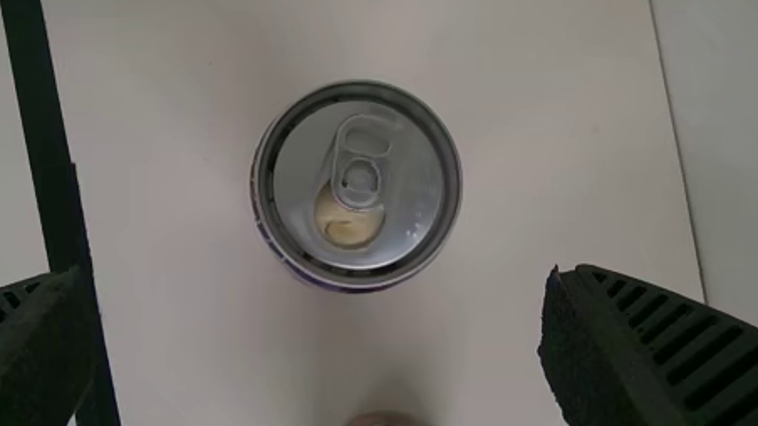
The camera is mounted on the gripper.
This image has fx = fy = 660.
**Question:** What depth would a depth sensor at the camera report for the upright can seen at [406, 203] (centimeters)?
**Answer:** 17.3

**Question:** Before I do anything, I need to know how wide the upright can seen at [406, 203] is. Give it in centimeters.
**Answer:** 5.5

